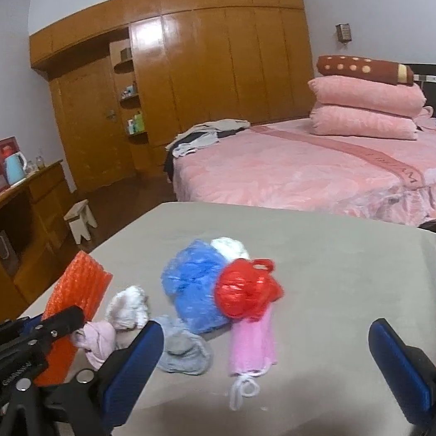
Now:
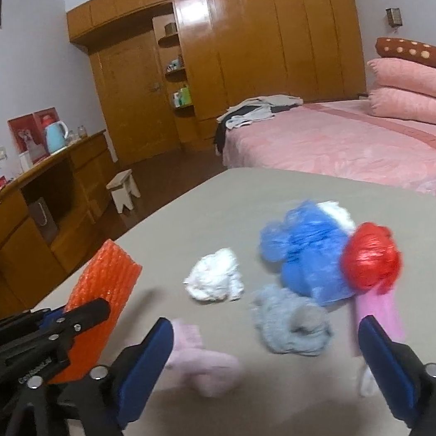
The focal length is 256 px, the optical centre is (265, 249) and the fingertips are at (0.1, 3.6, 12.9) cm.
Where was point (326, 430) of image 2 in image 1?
out of view
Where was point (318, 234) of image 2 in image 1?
[201, 271]
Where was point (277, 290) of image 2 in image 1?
[167, 320]
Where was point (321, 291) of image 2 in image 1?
[194, 321]
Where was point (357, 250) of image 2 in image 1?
[222, 285]
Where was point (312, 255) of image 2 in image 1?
[193, 290]
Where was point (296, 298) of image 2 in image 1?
[179, 326]
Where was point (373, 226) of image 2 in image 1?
[241, 263]
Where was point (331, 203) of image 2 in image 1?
[225, 239]
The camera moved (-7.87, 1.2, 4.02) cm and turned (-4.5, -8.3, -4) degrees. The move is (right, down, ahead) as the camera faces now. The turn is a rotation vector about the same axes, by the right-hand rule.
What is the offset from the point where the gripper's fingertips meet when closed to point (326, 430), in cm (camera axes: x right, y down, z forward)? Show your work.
Match in image 1: out of view, so can't triangulate
Depth: about 13.6 cm
Right of the camera: about 4.0 cm
Down from the camera: about 12.2 cm
Offset = (right, down, depth) - fingertips = (4.0, 12.2, 13.6) - (0.1, 3.6, 12.9) = (3.9, 8.6, 0.7) cm
Between the fingers? no
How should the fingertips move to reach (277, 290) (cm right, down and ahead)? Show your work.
Match in image 1: (167, 320)
Lens distortion: too large to triangulate
Depth: about 21.9 cm
Right of the camera = (x - centre x) * depth / focal length = (277 - 265) * 21.9 / 256 = 1.0 cm
Down from the camera = (y - centre y) * depth / focal length = (290 - 249) * 21.9 / 256 = 3.5 cm
Offset = (right, down, depth) - fingertips = (1.0, 3.5, 21.9) - (0.1, 3.6, 12.9) = (0.9, -0.1, 9.0) cm
Between the fingers? no
